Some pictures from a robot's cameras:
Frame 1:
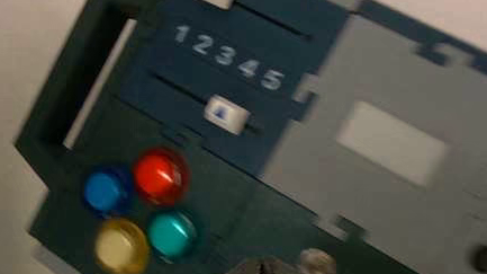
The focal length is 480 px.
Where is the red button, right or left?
left
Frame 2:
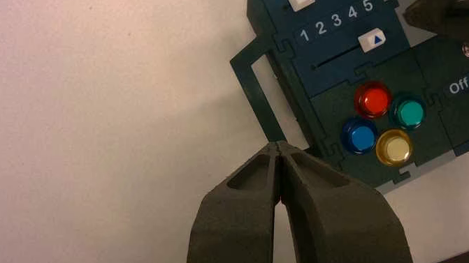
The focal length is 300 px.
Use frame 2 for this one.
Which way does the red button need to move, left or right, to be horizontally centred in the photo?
left
